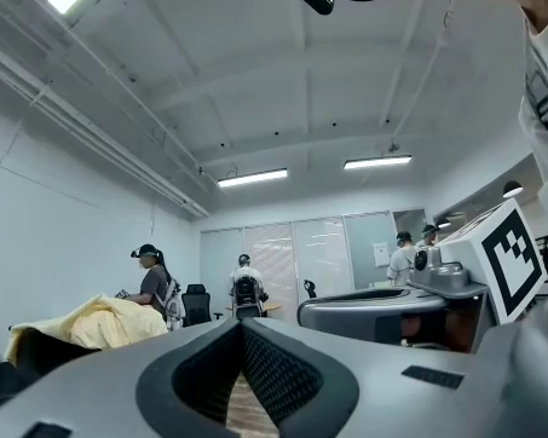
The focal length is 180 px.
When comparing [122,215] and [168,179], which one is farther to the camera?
[168,179]

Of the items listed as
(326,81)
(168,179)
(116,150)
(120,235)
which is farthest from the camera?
(168,179)

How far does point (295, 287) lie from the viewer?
3.48 meters

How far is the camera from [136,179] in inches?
96.01

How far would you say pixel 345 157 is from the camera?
12.710 feet

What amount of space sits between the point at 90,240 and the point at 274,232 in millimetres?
3190

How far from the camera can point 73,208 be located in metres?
1.31

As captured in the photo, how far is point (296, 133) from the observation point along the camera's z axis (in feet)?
10.49

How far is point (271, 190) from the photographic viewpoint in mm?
4112

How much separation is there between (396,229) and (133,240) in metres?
4.82

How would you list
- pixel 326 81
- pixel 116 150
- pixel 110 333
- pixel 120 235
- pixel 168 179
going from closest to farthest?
pixel 110 333
pixel 116 150
pixel 120 235
pixel 326 81
pixel 168 179

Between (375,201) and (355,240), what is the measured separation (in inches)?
38.28

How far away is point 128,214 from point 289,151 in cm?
308.1

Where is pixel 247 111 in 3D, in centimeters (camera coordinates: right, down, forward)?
(-36.7, -170.8, 267.6)

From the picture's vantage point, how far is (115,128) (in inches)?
72.97

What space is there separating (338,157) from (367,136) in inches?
35.30

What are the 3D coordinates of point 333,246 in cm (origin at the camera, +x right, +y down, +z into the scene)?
(119.1, 53.2, 365.0)

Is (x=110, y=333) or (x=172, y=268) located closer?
(x=110, y=333)

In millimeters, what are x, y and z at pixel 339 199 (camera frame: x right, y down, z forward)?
(1391, -426, 3903)

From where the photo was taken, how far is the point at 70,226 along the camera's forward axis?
126.0 cm

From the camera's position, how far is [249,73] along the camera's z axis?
1.94 meters

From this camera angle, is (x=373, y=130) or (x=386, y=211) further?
(x=386, y=211)

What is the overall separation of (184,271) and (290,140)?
11.026ft
